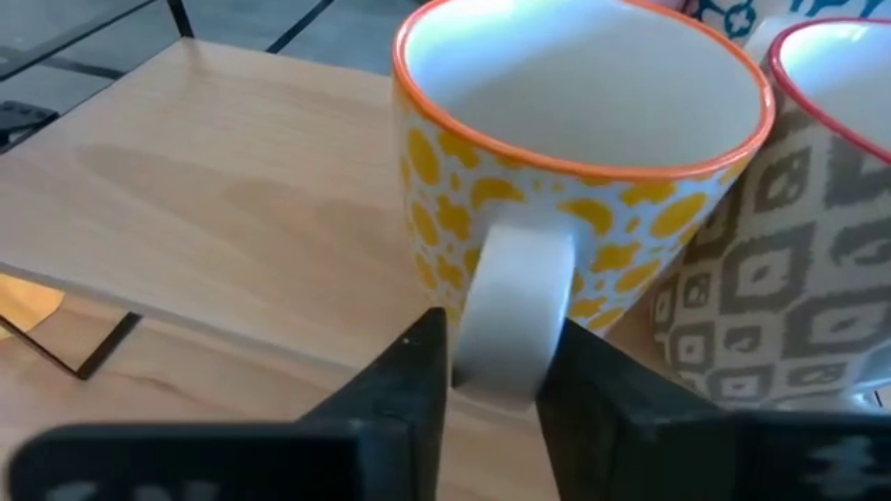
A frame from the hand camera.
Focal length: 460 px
To bring the fingertips to the grey-patterned mug at <780, 238>, the gripper must move 7 centimetres to the right, 2 centimetres up and 1 centimetre forward.
